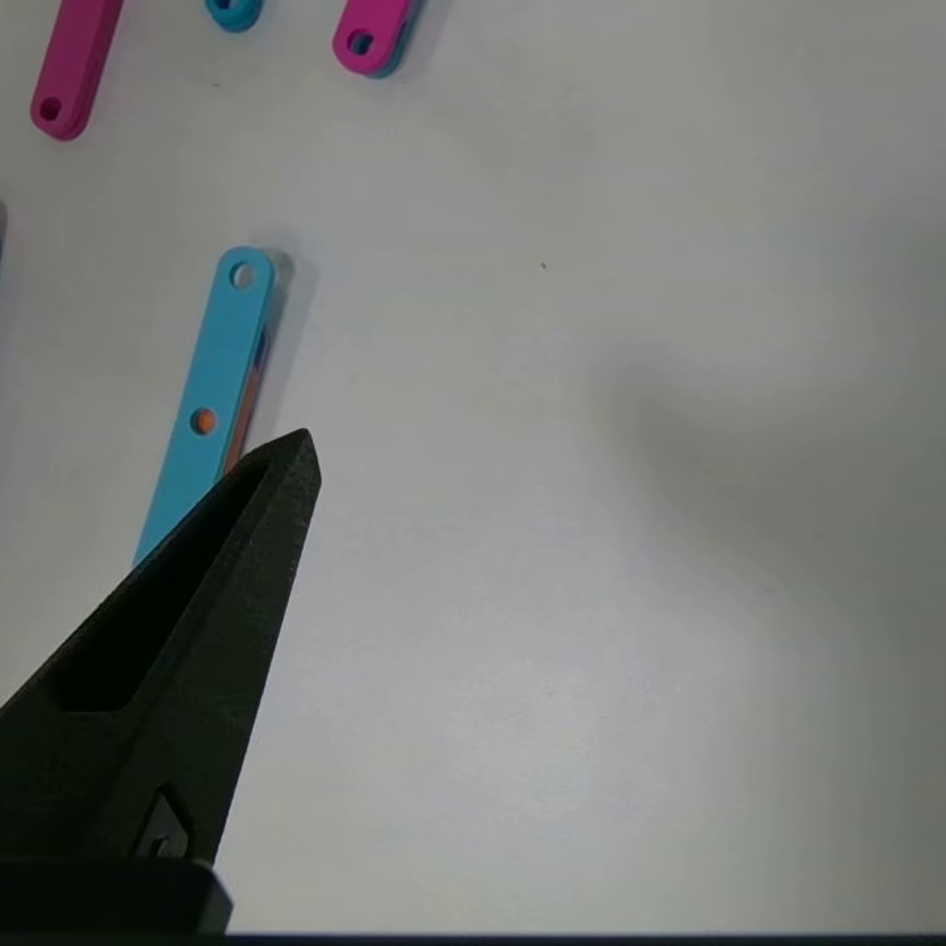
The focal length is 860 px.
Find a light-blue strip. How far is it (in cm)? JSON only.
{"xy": [210, 393], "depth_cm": 28.1}
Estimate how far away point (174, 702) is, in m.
0.08
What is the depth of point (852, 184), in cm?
26.5
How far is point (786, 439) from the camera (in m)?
0.26
